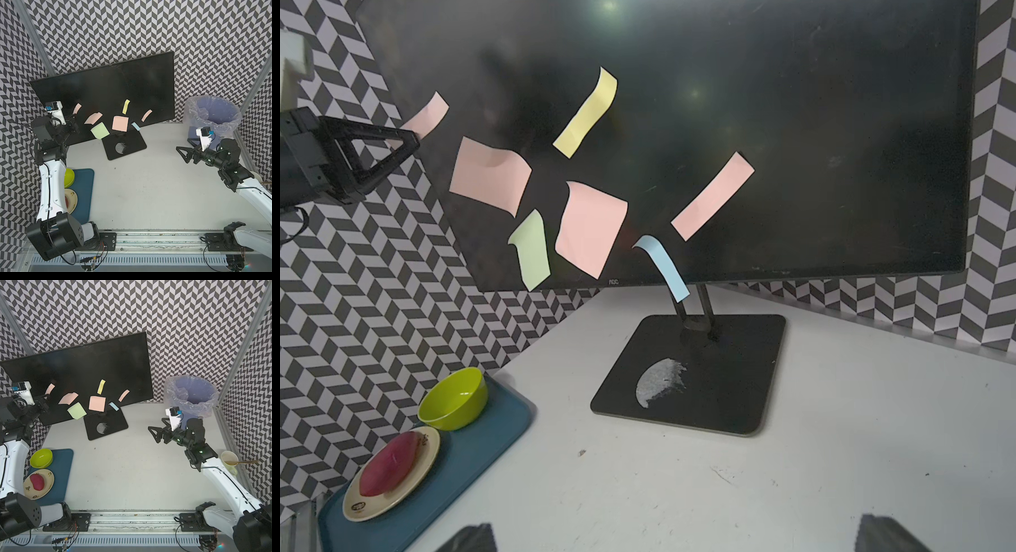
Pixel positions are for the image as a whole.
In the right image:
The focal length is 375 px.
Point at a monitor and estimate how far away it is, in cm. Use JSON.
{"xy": [781, 113], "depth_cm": 25.0}
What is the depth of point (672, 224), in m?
0.322
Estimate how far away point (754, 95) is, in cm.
25.4
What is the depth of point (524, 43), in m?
0.336
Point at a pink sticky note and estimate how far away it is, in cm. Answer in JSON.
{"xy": [427, 113], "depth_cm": 42.3}
